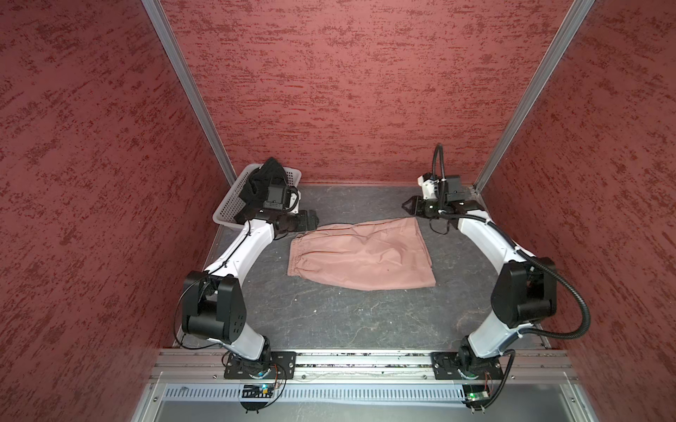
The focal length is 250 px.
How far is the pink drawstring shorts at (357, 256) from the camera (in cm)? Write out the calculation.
Endpoints: (288, 260), (426, 252)
Real span ≈ 52.4 cm
Span in the image = √((426 - 288)² + (260 - 252)²) = 138 px
Distance = focal length × real span / span in the image = 250 × 52.4 / 138 = 94.9 cm
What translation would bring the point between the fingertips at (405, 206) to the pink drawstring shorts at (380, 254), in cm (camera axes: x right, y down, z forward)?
-8.6, 17.7, 3.6
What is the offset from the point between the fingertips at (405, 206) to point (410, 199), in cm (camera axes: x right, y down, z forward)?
0.2, -2.4, -6.9
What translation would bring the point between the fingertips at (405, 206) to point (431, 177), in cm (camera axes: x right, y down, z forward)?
6.4, -9.5, -9.0
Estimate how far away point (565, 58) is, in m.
0.79
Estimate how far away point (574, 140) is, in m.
0.76
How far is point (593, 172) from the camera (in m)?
0.70
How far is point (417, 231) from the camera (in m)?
1.04
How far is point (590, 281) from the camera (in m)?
0.70
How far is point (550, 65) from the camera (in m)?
0.83
